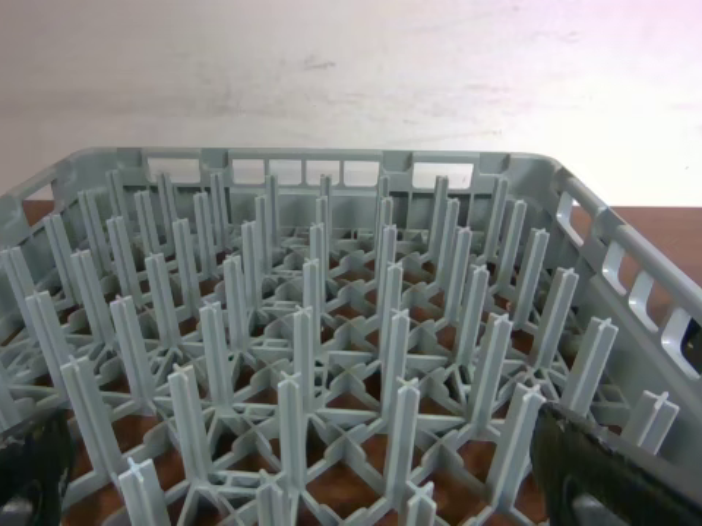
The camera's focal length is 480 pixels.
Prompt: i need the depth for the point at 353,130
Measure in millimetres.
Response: 580 millimetres, roughly.

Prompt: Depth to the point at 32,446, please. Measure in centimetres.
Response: 7.7 centimetres from the camera.

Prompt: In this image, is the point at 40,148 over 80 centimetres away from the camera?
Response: no

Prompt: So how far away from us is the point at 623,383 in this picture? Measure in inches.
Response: Looks like 12.7 inches.

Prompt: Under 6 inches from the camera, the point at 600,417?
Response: no

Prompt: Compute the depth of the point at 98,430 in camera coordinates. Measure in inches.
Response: The point at 98,430 sits about 9.4 inches away.

